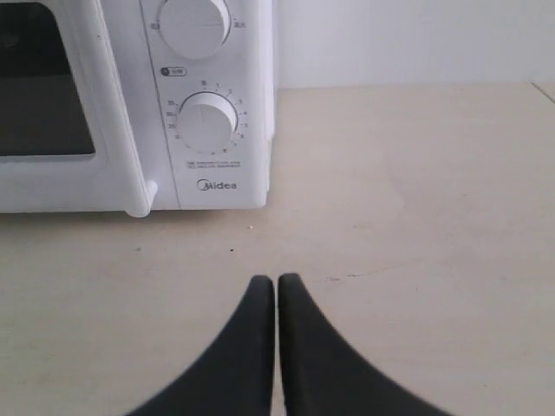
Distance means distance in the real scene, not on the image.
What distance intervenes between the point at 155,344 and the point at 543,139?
1.595 ft

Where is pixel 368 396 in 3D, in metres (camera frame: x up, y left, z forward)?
(-0.031, -0.014, 0.064)

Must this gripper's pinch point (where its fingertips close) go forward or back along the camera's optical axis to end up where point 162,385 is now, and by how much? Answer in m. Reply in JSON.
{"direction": "forward", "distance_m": 0.158}

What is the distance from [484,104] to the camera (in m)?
0.597

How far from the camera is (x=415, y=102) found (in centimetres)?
61.1

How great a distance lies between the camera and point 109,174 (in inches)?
14.66

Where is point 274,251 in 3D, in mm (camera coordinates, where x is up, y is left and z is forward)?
(-55, 1, 375)

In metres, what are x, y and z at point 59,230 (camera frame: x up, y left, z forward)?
(-0.039, 0.205, 0.407)

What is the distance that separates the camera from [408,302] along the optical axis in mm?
326

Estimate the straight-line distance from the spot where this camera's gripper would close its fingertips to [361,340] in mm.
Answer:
204

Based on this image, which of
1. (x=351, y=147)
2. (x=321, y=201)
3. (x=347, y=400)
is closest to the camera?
(x=347, y=400)

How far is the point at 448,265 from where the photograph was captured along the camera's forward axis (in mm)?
355

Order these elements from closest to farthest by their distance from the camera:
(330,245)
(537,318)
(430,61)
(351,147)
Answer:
(537,318) < (330,245) < (351,147) < (430,61)

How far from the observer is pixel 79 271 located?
364mm

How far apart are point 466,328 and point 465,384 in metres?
0.045

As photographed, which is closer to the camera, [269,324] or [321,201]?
[269,324]

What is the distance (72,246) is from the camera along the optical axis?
0.389 metres

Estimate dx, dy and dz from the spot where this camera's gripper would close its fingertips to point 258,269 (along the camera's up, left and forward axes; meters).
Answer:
(-0.035, 0.014, 0.239)

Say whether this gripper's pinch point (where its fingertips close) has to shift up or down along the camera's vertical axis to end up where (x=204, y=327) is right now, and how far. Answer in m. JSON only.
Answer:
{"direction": "down", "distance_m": 0.069}

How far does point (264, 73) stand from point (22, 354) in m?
0.267

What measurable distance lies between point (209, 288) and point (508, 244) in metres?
0.258

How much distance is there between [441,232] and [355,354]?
1.109 ft

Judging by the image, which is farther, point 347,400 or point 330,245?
point 330,245

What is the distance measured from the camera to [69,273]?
1.188 feet

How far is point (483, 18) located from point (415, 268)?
418 millimetres

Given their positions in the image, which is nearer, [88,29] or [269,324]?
[269,324]

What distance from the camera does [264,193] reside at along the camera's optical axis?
39.2 centimetres
